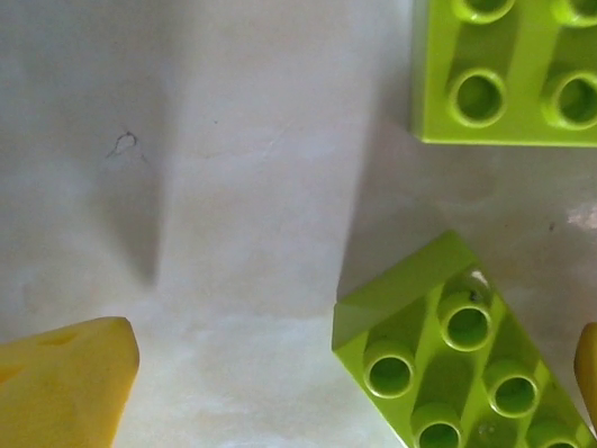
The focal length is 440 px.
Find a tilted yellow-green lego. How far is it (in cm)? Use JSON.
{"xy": [457, 351], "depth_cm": 8.0}
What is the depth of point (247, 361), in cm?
10.2
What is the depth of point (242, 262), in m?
0.10
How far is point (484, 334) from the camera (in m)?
0.08
